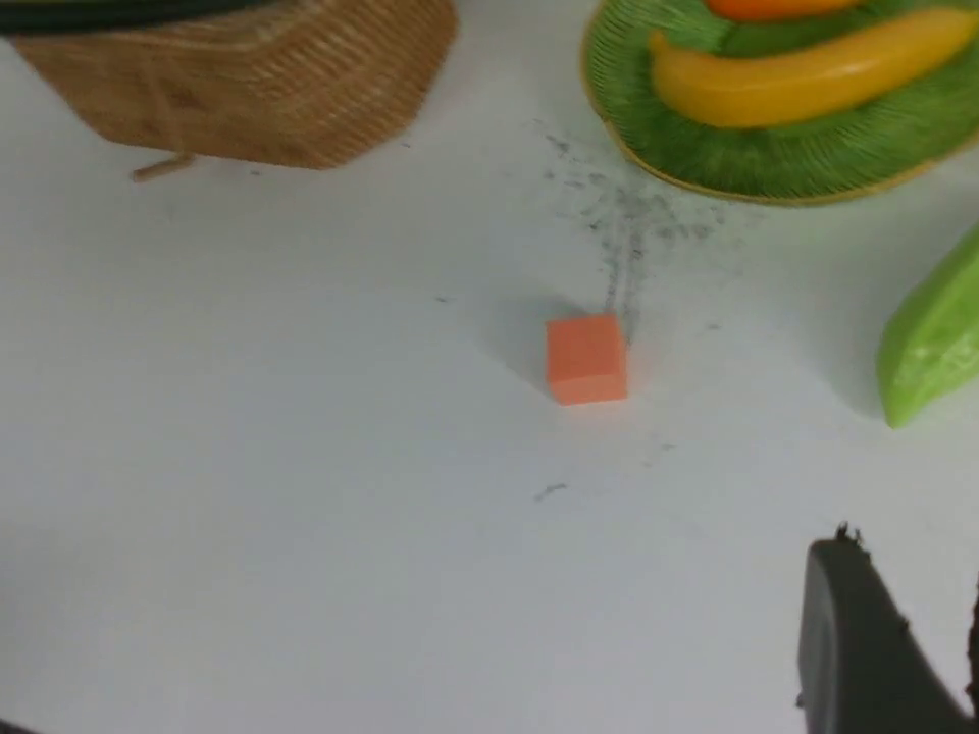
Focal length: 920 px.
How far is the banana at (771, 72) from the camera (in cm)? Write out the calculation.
Real size ≈ 15.5 cm
Edge pixels: (652, 83), (950, 58)
Size in the image = √((950 - 652)² + (83 - 58)²) = 299 px
Distance from the camera = focal length × real size / size in the image = 920 × 15.5 / 299 = 47.7 cm
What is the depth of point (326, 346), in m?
0.542
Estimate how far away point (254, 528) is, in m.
0.506
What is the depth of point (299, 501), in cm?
50.5
